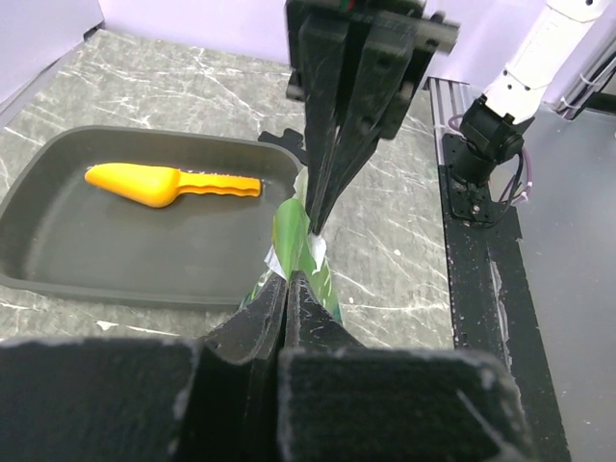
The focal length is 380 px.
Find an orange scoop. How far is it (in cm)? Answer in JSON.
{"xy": [155, 187], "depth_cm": 49.3}
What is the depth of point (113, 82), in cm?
68.1
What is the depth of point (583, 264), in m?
0.566
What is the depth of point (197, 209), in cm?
53.9
